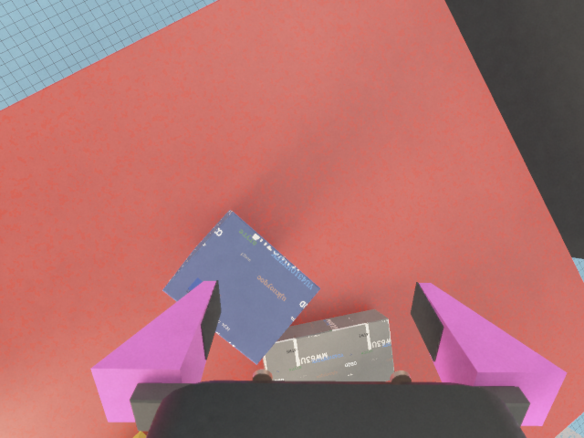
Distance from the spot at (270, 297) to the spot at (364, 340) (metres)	0.180
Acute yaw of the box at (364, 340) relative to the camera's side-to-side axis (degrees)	8
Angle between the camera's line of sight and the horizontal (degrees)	79
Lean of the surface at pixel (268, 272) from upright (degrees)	90
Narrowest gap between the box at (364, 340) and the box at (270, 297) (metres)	0.045
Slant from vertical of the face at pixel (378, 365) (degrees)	90
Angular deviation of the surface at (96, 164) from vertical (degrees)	90
